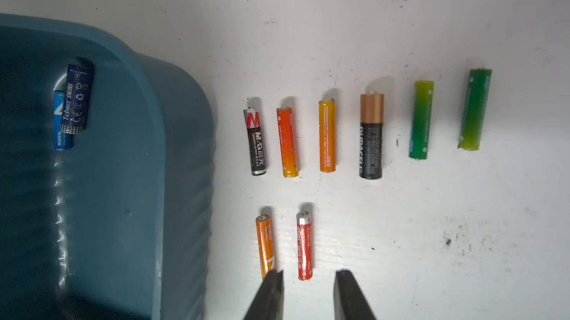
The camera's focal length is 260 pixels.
Relative to my fingers, the small orange battery seen at (284, 113) is on my left.
I need to move sideways to line up with the blue battery seen at (79, 73), and the move is 16cm to the left.
The gripper's vertical error to the blue battery seen at (79, 73), expressed in its own frame, is 4cm up.
The distance from the fingertips to the red battery seen at (302, 217) is 8cm.
